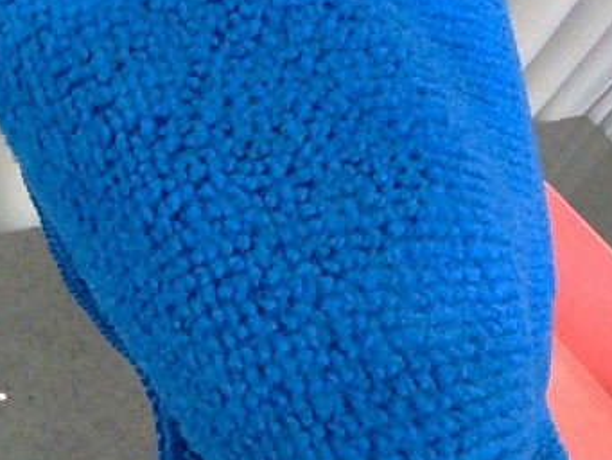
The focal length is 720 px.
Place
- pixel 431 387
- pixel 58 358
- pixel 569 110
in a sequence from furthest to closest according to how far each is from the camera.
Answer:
pixel 569 110 → pixel 58 358 → pixel 431 387

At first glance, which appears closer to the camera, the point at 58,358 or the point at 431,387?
the point at 431,387

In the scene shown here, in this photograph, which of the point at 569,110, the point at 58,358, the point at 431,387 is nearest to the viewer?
the point at 431,387

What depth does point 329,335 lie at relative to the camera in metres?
0.07

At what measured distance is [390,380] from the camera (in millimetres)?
65

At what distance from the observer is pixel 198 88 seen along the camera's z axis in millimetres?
75

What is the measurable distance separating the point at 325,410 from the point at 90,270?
29 millimetres

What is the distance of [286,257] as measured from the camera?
0.07m

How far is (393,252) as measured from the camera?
0.226ft

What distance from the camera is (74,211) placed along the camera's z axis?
7.5 centimetres

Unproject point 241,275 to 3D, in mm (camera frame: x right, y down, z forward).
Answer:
(-6, 4, 70)

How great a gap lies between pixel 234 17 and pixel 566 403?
608 mm

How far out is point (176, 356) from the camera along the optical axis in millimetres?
71

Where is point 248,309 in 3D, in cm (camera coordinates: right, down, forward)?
(-0.5, 0.8, 6.8)

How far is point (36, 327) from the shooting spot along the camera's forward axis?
0.49m

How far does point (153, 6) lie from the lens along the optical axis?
0.08m

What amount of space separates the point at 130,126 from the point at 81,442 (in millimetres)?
412

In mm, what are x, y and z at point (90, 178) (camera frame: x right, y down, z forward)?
(-22, -5, 75)

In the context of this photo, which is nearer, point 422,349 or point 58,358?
point 422,349

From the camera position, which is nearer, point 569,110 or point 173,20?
point 173,20

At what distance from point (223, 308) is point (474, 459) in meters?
0.03
